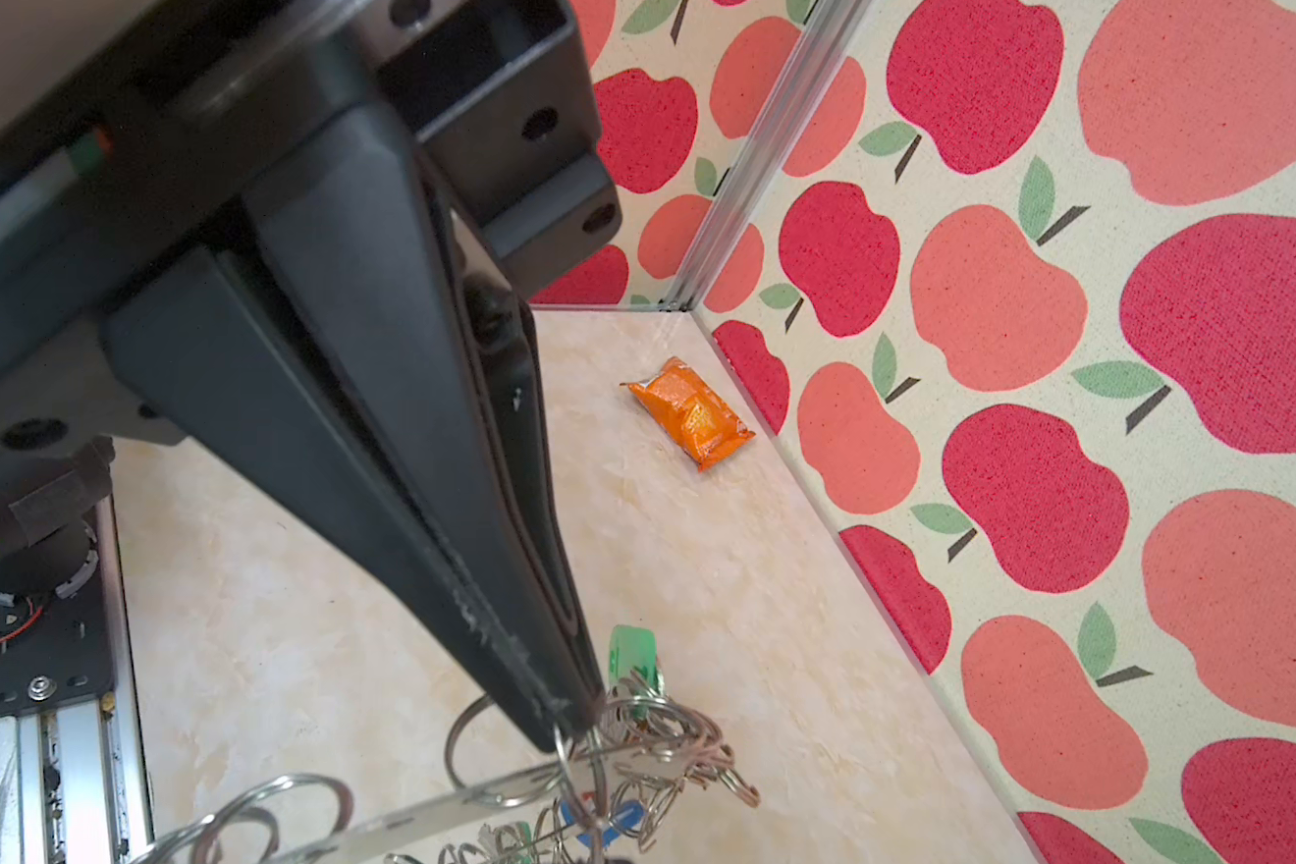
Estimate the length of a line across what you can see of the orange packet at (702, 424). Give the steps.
Physical size ≈ 12.1 cm
Opposite edges: (657, 374), (729, 455)
Size in the image = √((729 − 657)² + (455 − 374)²) = 108 px
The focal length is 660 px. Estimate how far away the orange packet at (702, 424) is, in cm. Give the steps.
Distance = focal length × physical size / size in the image = 660 × 12.1 / 108 = 73.9 cm
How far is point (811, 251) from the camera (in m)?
0.821
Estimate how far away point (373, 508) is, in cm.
9.0
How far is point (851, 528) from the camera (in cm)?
82.7
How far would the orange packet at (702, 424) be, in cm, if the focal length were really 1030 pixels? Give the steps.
Distance = focal length × physical size / size in the image = 1030 × 12.1 / 108 = 115.4 cm
